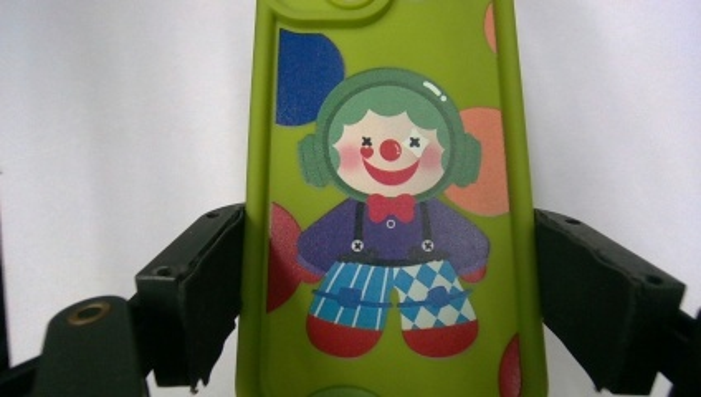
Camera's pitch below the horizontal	76°
